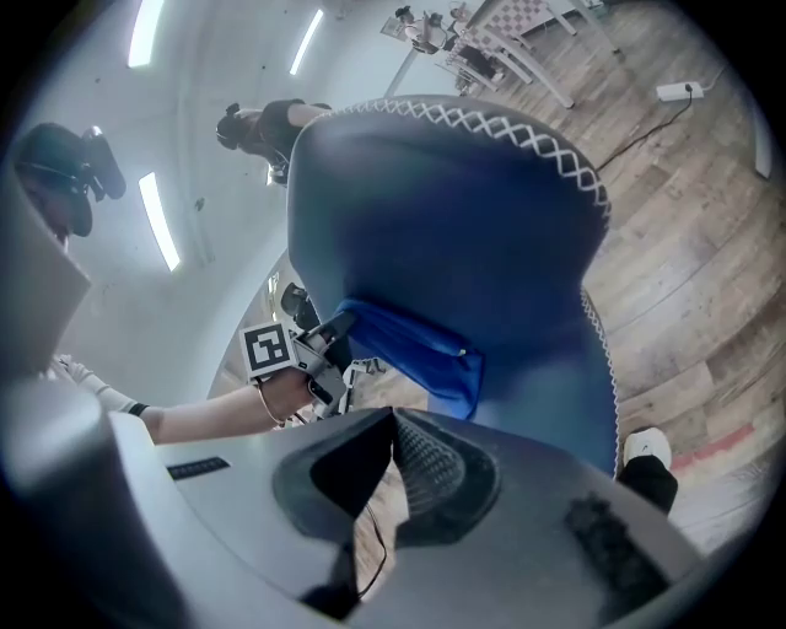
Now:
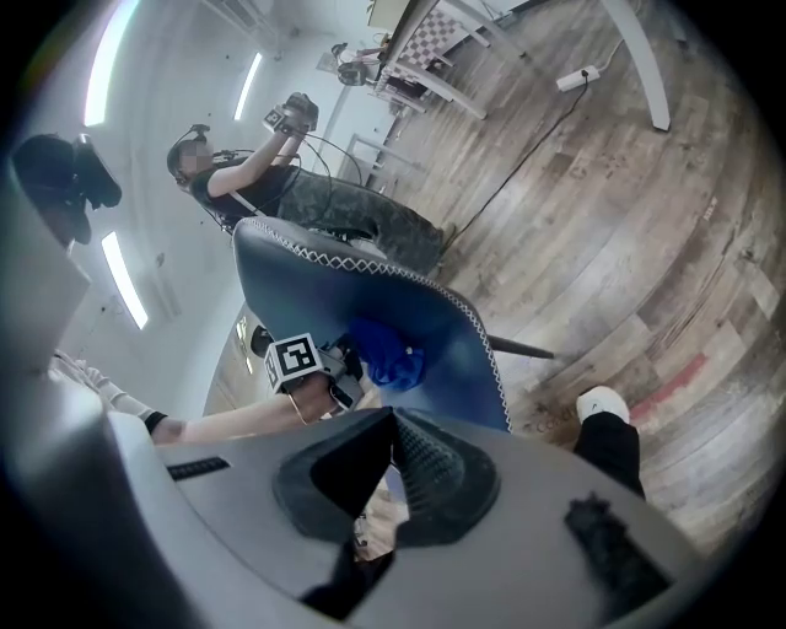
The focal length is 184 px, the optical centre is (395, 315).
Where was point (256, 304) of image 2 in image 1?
[305, 250]
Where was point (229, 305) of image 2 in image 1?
[264, 258]
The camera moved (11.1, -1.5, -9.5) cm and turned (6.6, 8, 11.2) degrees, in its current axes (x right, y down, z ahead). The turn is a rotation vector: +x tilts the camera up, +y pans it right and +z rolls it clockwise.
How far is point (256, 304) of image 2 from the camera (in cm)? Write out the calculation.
Match in image 1: (305, 250)
Lens distortion: too large to triangulate
Depth by eye ≈ 35.5 cm
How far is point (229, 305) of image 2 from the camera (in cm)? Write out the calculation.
Match in image 1: (264, 258)
Lens distortion: too large to triangulate
Depth by eye ≈ 311.3 cm
